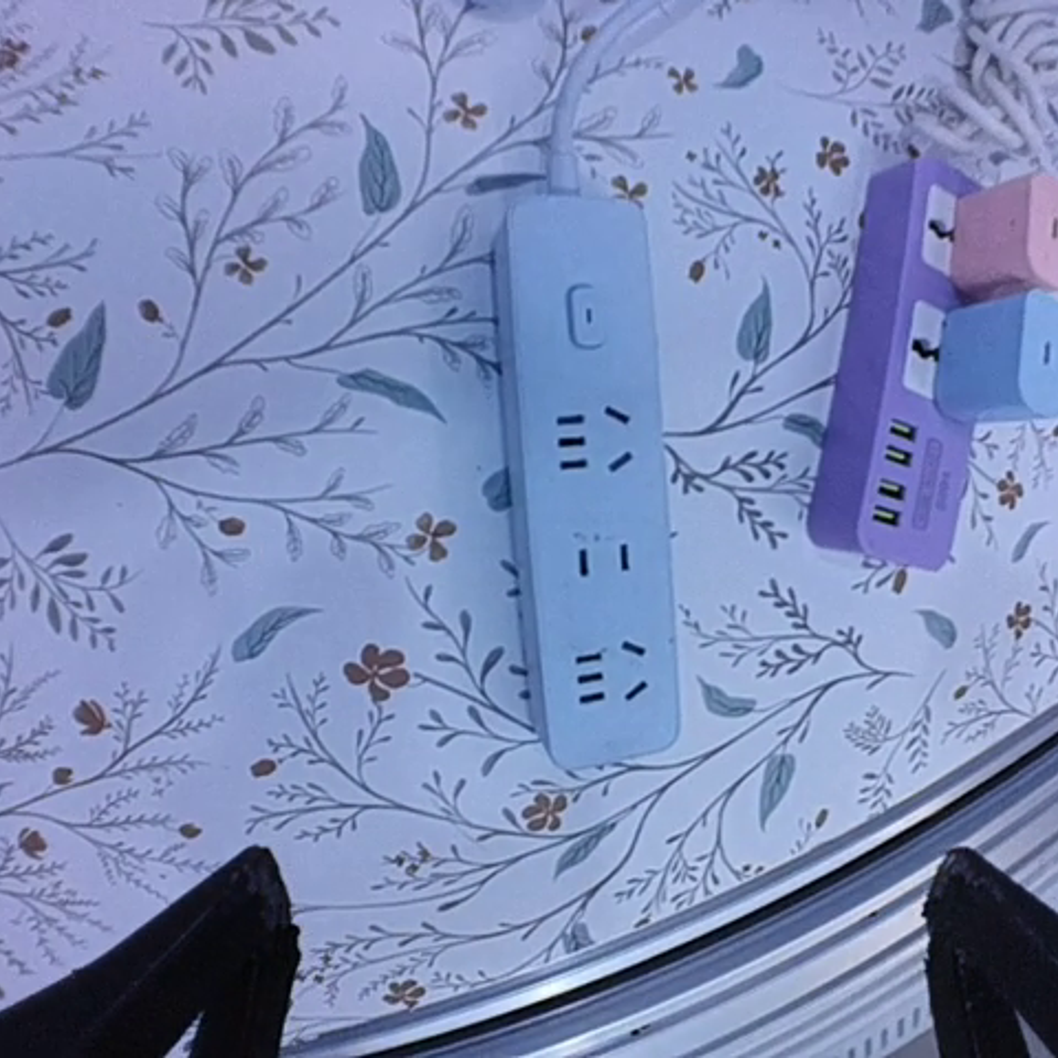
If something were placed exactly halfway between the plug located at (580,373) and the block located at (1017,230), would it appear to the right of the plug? yes
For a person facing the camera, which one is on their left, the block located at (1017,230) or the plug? the block
